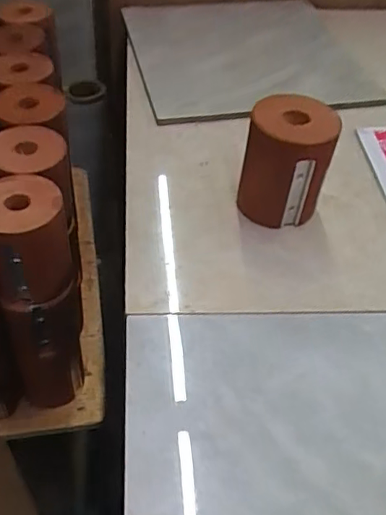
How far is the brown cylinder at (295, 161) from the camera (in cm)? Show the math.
Edge pixels: (304, 95), (261, 225)
Physical span ≈ 12.8 cm
Span in pixels = √((304 − 261)² + (225 − 95)²) = 137 px
Focal length ≈ 550 px
Distance from the camera = focal length × physical span ÷ span in pixels = 550 × 12.8 ÷ 137 = 51.4 cm
